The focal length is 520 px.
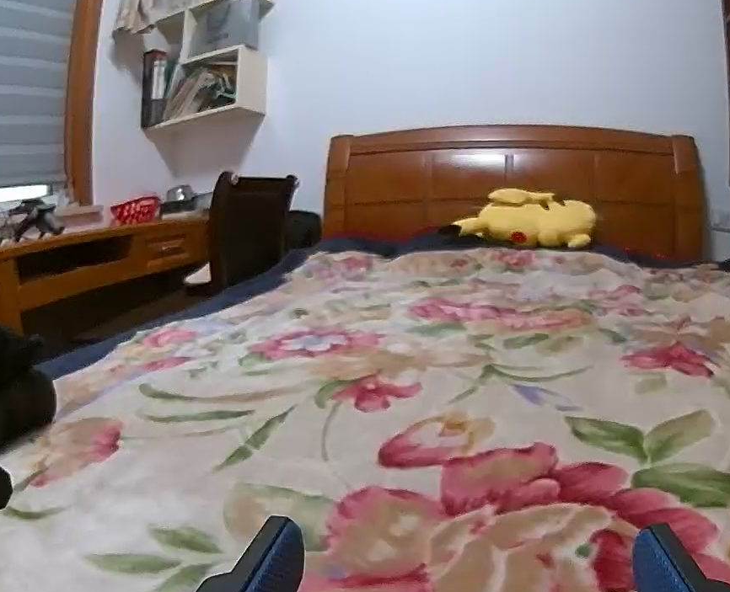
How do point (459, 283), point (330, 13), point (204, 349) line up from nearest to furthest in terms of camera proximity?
point (204, 349), point (459, 283), point (330, 13)

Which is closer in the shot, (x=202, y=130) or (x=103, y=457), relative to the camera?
(x=103, y=457)

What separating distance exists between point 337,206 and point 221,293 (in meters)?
0.808

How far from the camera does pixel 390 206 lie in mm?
2007

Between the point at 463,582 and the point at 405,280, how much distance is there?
1226 mm

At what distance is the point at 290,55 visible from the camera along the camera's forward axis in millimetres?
2183

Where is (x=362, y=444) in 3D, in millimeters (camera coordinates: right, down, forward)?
(-4, 130, 447)

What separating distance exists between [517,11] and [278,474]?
81.94 inches

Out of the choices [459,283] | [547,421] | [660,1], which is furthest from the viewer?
[660,1]

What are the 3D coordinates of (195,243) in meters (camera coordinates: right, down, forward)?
(-0.678, -0.224, 2.002)

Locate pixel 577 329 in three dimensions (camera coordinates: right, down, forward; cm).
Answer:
(34.0, 4.9, 78.4)

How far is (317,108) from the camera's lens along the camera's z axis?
217.9 cm

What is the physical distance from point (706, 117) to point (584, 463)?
1.944 meters

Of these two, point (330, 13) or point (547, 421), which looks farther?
point (330, 13)

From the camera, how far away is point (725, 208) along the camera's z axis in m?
1.688

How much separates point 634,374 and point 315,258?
1.321 metres

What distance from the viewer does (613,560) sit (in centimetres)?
24.2

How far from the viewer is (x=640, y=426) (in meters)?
0.417

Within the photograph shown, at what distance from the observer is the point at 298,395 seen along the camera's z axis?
1.899 feet

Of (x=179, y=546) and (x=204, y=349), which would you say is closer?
(x=179, y=546)

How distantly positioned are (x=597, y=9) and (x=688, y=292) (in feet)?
4.528

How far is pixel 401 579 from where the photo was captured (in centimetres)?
25.4

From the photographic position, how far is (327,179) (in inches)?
83.42
